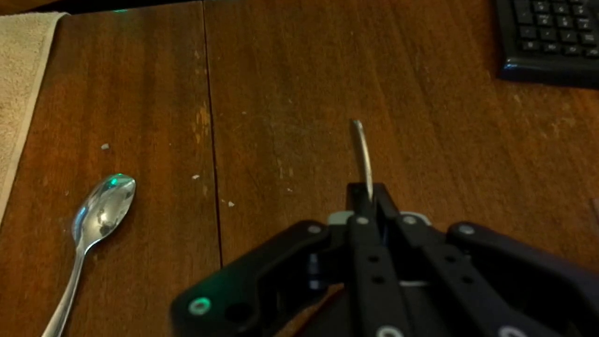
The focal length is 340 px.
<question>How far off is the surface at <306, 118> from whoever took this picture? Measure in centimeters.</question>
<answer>31.6</answer>
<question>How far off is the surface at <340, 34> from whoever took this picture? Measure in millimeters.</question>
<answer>351</answer>
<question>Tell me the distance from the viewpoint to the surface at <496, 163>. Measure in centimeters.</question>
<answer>30.1</answer>
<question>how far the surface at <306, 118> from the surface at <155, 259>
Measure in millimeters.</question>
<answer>174</answer>
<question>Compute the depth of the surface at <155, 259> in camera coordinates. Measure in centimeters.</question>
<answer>26.8</answer>
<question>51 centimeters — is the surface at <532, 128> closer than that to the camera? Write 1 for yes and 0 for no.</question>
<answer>1</answer>
